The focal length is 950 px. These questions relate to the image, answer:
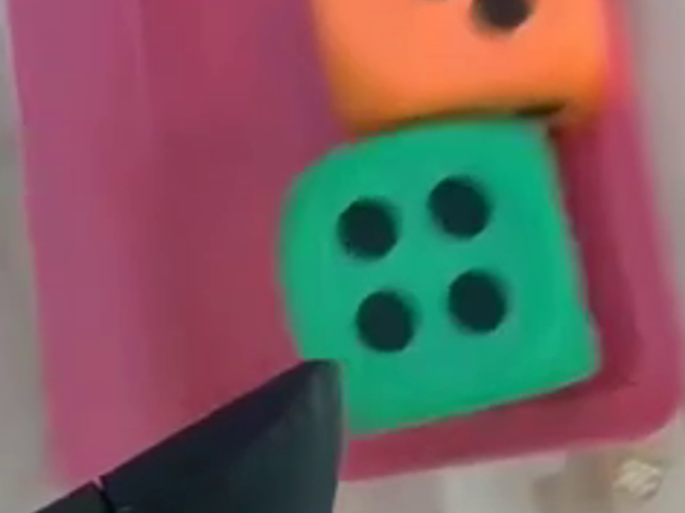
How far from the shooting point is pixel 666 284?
1.022 feet

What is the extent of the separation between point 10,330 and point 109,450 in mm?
60

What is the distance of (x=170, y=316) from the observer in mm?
363

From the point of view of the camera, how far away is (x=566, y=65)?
10.02 inches

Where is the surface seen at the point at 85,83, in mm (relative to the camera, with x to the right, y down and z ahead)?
(-94, -65, 382)

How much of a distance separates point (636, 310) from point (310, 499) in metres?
0.237

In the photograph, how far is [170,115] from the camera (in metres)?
0.371

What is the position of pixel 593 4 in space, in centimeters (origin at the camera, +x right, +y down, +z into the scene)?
(6.8, -6.9, 25.4)

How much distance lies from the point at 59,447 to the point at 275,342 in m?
0.087

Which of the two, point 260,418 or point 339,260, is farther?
point 339,260

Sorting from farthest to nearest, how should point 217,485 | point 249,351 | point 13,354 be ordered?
1. point 13,354
2. point 249,351
3. point 217,485

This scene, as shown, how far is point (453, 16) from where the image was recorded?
259 millimetres

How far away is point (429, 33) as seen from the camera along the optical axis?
0.260 metres

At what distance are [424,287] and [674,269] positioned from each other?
0.352 ft

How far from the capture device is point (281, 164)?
1.170 ft

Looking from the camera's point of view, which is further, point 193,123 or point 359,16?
point 193,123

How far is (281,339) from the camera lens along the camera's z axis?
13.76 inches

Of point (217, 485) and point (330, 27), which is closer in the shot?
point (217, 485)

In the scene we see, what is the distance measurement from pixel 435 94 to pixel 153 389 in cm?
16.4

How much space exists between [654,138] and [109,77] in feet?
0.670

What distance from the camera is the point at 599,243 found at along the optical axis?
0.317 metres

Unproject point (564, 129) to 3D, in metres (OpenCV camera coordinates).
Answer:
(0.075, -0.043, 0.315)

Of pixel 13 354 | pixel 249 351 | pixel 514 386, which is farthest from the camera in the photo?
pixel 13 354
